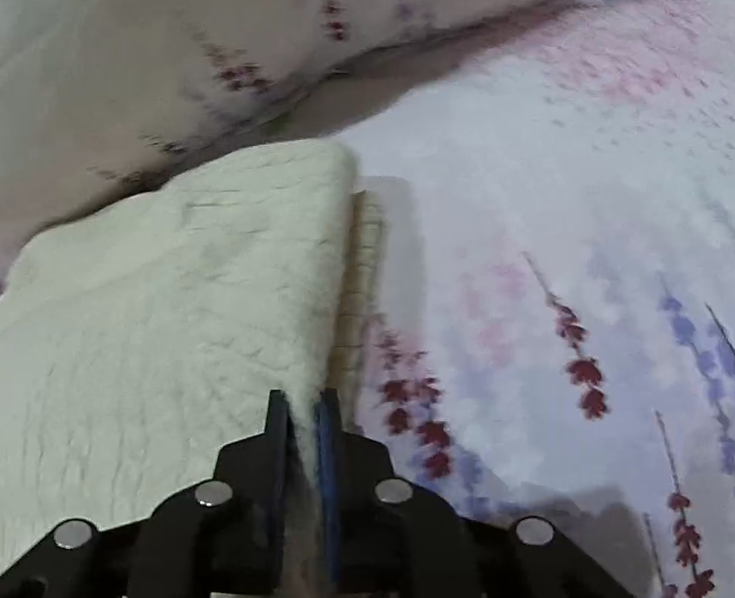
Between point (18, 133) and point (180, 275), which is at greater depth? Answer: point (18, 133)
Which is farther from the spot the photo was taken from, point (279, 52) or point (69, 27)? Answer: point (279, 52)
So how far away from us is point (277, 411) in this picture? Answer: 11.0 centimeters
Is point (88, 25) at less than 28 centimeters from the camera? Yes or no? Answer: yes
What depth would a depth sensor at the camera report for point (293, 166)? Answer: 16.9 centimeters
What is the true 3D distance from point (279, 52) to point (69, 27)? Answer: 10.3 centimeters
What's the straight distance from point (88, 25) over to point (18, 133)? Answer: 8.4 centimeters
